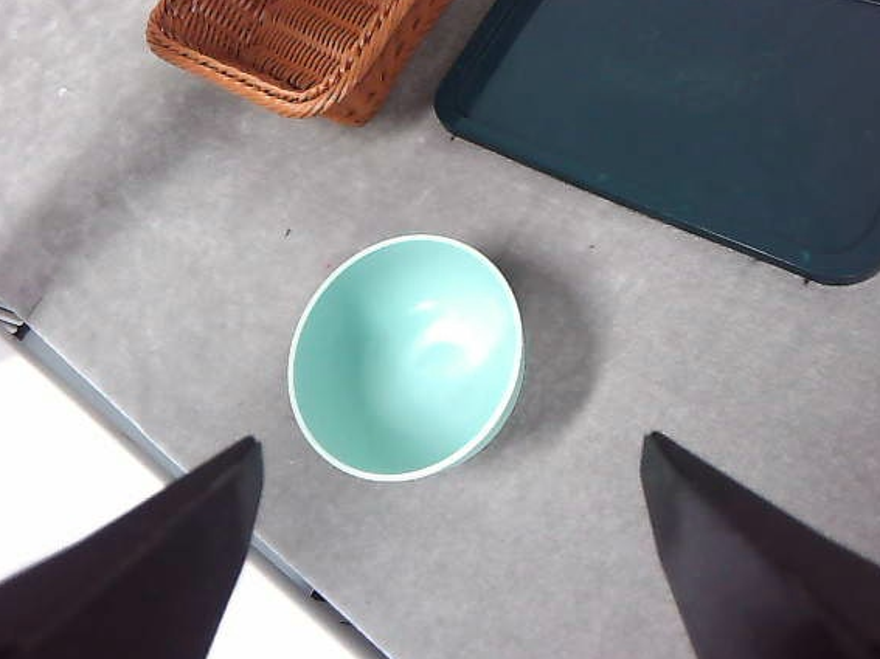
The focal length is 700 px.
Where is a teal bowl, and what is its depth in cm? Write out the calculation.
Position in the image: (405, 357)
Opposite edges: (405, 236), (405, 479)
Size in pixels = 479 - 236 = 243 px
Physical size ~ 12.1 cm
Depth = focal length * physical size / size in pixels = 700 * 12.1 / 243 = 34.9 cm
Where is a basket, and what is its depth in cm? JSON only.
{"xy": [308, 13], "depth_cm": 51.3}
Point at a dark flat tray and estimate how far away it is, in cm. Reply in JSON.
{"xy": [703, 90], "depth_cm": 38.0}
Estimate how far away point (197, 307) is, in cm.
45.7
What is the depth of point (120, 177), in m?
0.53
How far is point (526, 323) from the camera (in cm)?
37.2
